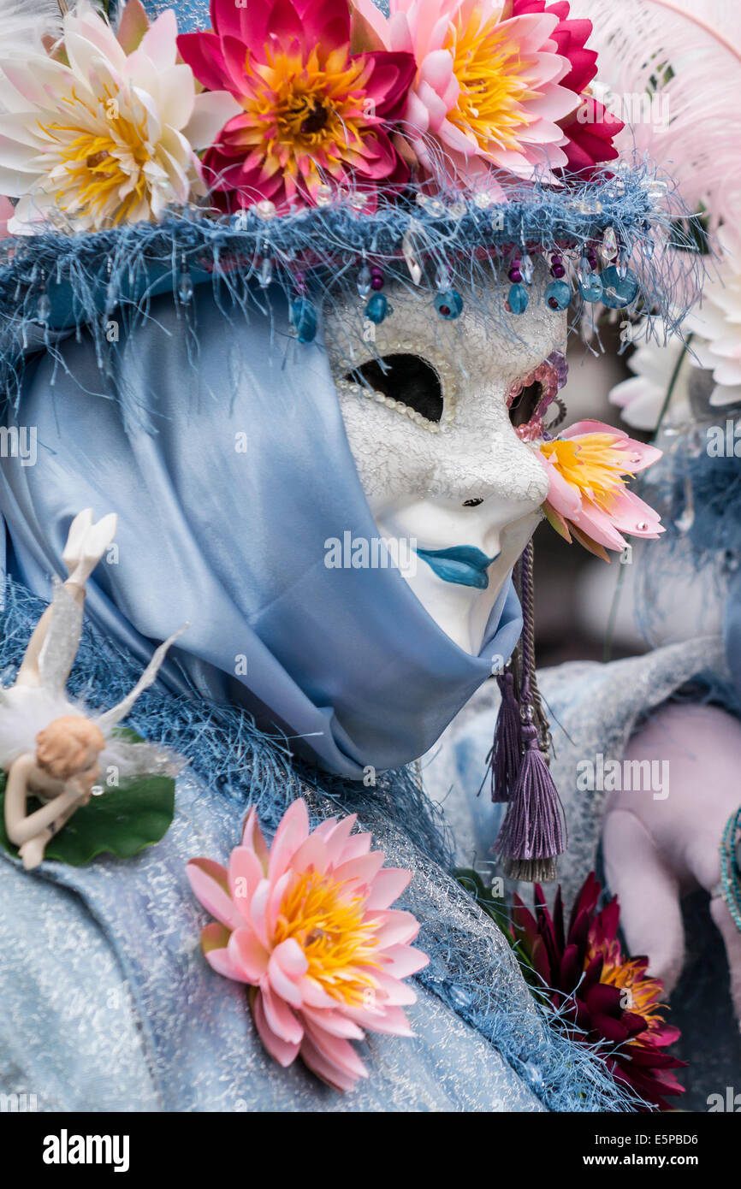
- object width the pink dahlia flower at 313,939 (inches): 5
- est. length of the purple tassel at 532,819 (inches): 3
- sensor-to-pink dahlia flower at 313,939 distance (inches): 33
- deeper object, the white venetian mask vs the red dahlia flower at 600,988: red dahlia flower
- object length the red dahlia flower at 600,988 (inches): 6
